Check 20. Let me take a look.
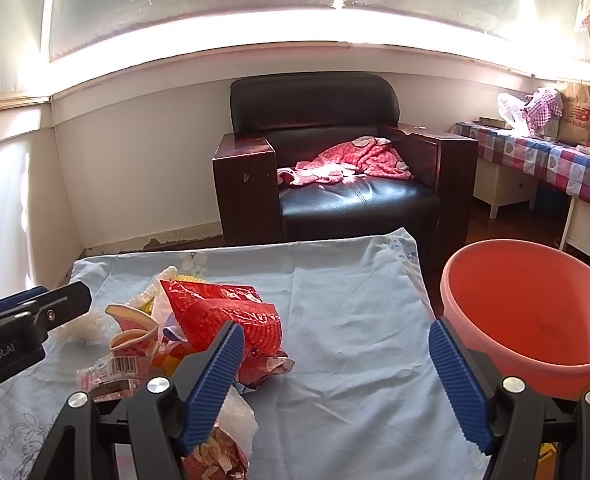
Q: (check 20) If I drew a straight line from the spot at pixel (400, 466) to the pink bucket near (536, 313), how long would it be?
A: 0.313 metres
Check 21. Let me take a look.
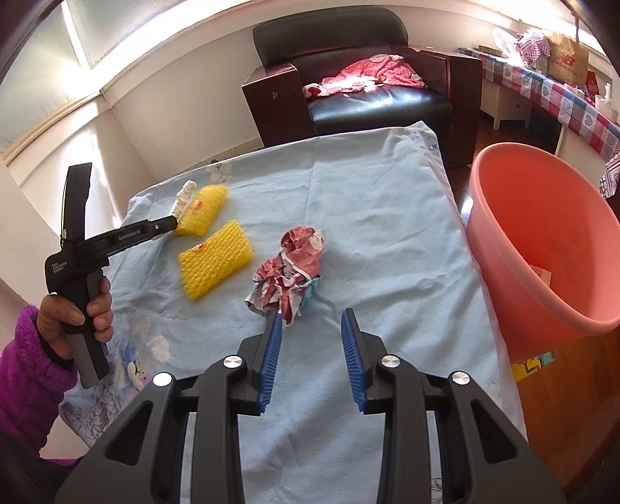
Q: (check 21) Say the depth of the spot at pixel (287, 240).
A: 0.195 metres
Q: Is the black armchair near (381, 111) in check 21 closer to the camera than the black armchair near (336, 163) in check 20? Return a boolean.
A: true
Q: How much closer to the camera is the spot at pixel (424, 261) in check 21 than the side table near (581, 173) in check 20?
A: 0.693 metres
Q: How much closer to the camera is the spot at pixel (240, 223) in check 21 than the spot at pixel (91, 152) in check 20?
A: 1.042 metres
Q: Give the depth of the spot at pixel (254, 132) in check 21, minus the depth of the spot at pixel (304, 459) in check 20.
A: 1.194 metres
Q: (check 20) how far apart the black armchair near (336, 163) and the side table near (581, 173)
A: 1.107 metres
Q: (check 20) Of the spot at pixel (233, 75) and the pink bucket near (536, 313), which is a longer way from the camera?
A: the spot at pixel (233, 75)
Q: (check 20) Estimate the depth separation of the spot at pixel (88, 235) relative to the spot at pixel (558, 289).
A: 1.216 metres
